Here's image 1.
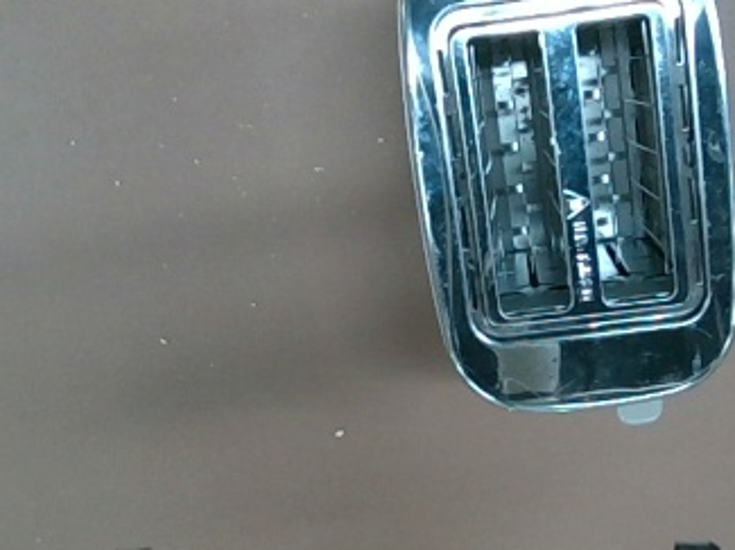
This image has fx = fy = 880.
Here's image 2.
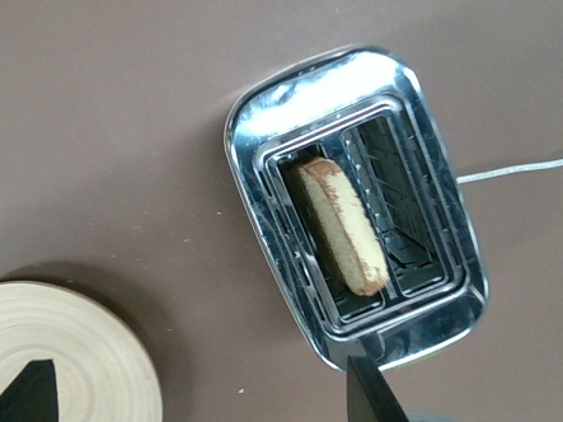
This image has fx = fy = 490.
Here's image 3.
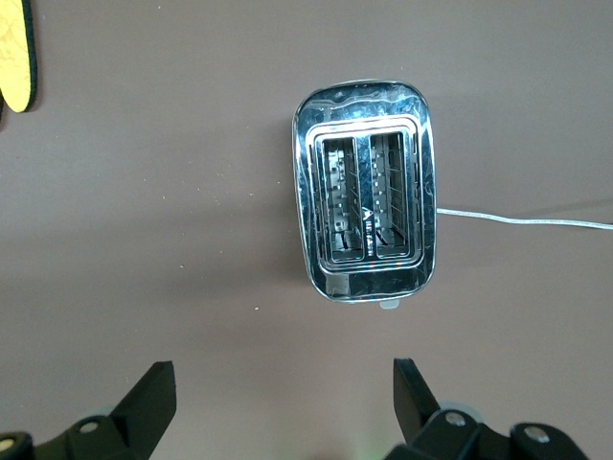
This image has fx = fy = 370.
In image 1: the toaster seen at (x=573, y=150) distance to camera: 409mm
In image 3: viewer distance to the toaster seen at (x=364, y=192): 409mm
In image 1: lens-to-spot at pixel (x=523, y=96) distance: 504mm
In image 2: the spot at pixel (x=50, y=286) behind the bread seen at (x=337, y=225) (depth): 139mm
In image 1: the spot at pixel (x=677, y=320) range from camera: 419mm
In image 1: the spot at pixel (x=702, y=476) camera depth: 622mm
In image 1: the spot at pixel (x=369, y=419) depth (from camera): 651mm
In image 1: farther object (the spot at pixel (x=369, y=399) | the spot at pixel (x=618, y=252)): the spot at pixel (x=369, y=399)
